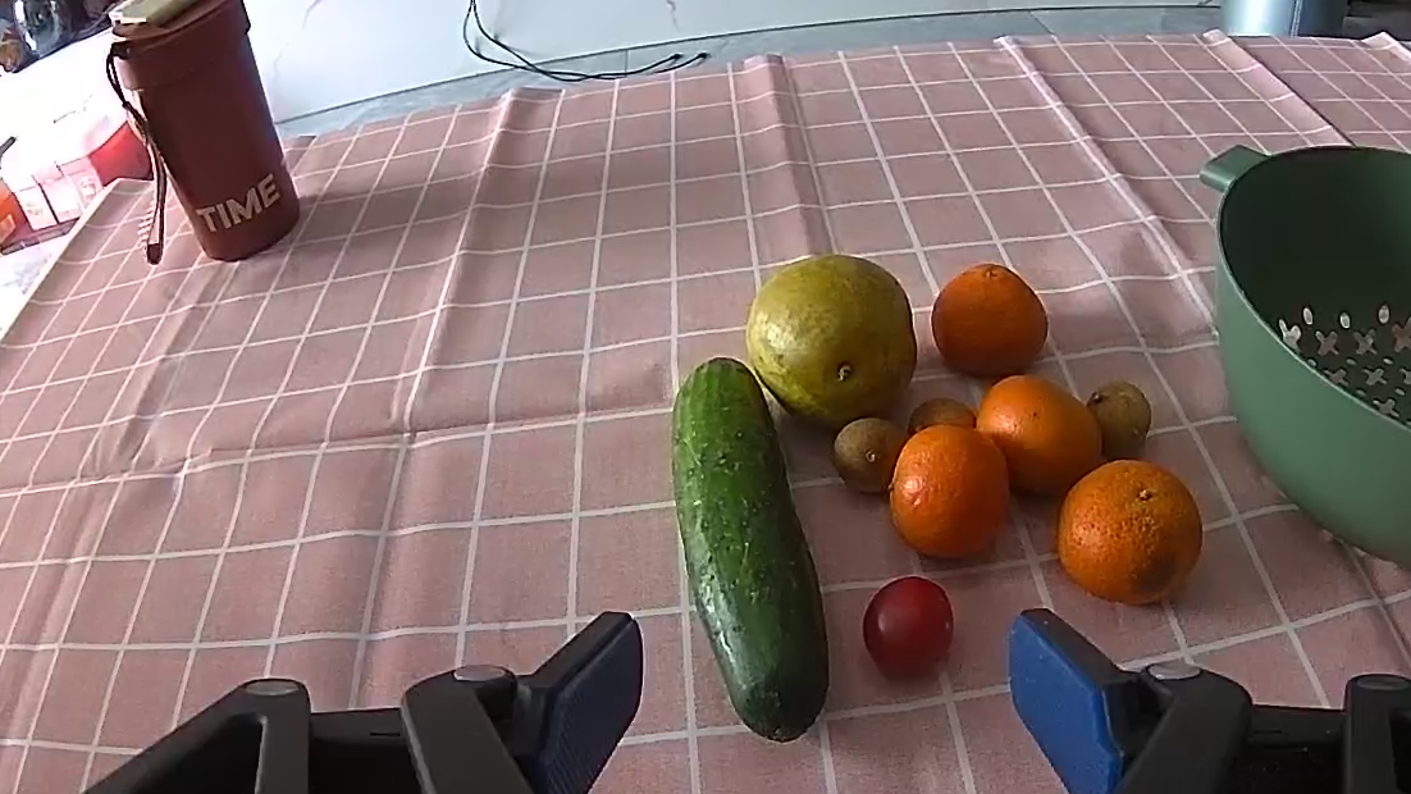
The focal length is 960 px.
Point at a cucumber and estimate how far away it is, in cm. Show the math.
Location: (745, 542)
Opposite edges: (683, 566), (804, 536)
Apparent size = √((804 − 683)² + (566 − 536)²) = 125 px
Real size ≈ 3.7 cm
Depth = focal length × real size / apparent size = 960 × 3.7 / 125 = 28.4 cm
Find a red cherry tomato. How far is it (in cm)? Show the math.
Location: (909, 625)
Opposite edges: (909, 576), (909, 680)
Apparent size = 680 − 576 = 104 px
Real size ≈ 3.1 cm
Depth = focal length × real size / apparent size = 960 × 3.1 / 104 = 28.6 cm
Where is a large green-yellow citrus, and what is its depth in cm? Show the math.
Location: (832, 341)
Opposite edges: (809, 256), (852, 421)
Apparent size = √((852 − 809)² + (421 − 256)²) = 171 px
Real size ≈ 6.1 cm
Depth = focal length × real size / apparent size = 960 × 6.1 / 171 = 34.2 cm
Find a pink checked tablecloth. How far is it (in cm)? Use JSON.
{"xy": [307, 471], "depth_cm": 35.5}
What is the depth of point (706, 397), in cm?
32.9
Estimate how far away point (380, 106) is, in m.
1.62
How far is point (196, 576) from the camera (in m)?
0.32
